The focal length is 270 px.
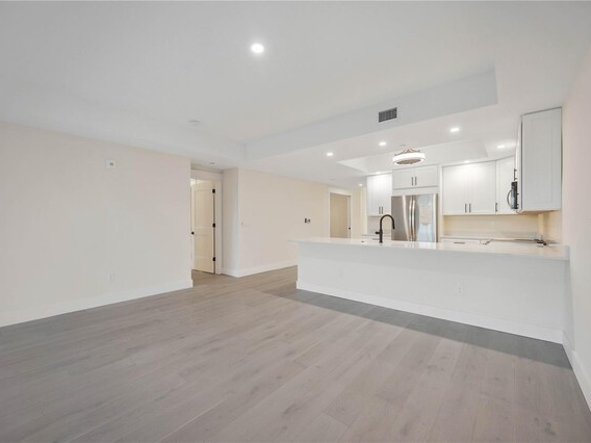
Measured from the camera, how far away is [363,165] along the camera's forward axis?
21.6ft

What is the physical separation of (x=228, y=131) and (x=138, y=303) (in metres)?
3.06

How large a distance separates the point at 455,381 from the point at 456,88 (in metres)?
2.82

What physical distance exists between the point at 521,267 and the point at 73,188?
5.64m

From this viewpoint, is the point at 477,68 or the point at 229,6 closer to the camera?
the point at 229,6

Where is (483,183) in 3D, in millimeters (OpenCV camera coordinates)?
(3747, -758, 5372)

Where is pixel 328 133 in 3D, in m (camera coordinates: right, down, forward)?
(0.49, -1.31, 3.99)

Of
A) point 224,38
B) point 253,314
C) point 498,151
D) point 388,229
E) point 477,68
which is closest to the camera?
point 224,38

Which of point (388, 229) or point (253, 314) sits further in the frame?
point (388, 229)

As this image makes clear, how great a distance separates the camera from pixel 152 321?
333cm

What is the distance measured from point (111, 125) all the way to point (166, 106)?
820mm

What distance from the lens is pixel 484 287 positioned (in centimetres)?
307

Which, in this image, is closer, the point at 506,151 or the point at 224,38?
the point at 224,38

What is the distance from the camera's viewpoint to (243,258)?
6.06 meters

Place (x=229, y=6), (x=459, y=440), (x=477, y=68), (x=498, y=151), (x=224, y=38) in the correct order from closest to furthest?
(x=459, y=440) → (x=229, y=6) → (x=224, y=38) → (x=477, y=68) → (x=498, y=151)

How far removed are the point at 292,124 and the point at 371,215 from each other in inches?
145

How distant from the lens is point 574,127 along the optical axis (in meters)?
2.24

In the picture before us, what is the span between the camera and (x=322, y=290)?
4.54m

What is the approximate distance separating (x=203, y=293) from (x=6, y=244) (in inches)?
99.9

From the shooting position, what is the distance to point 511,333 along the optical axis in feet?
9.45

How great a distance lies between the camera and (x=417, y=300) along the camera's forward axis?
3.53 metres

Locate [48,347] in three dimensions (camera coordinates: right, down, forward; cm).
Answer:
(-244, 125, 264)

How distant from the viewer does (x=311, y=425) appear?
1.60 metres
